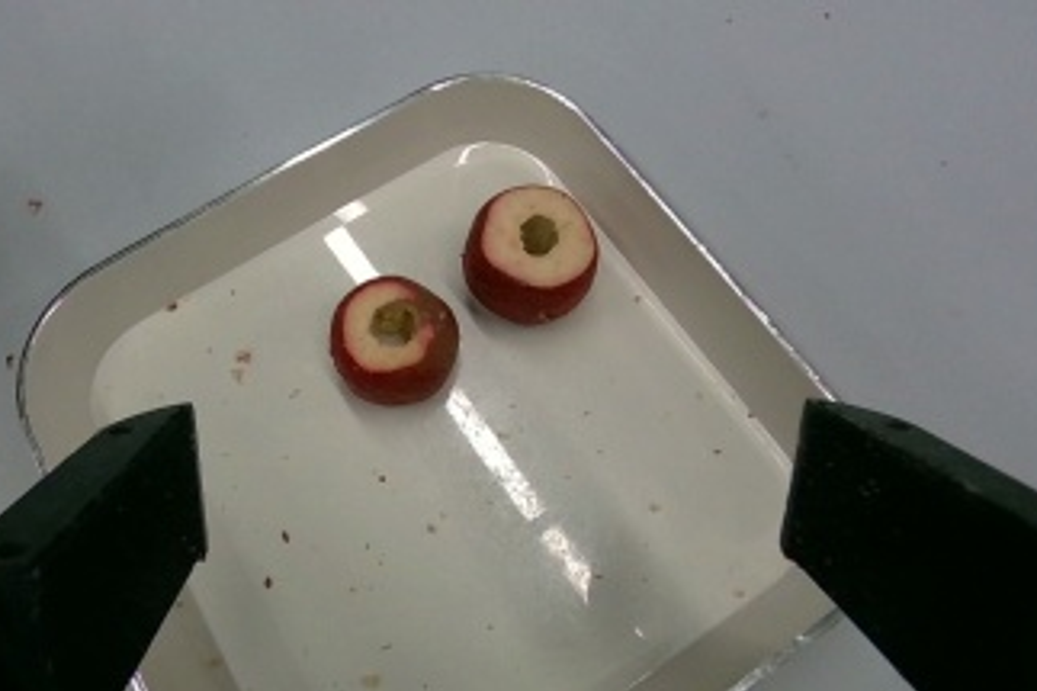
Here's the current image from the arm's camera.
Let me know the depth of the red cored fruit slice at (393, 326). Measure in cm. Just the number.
15.3
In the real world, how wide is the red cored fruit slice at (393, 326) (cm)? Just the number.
2.7
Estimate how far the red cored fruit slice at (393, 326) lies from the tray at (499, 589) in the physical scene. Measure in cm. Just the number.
6.2
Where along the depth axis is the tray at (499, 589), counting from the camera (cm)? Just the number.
15.1
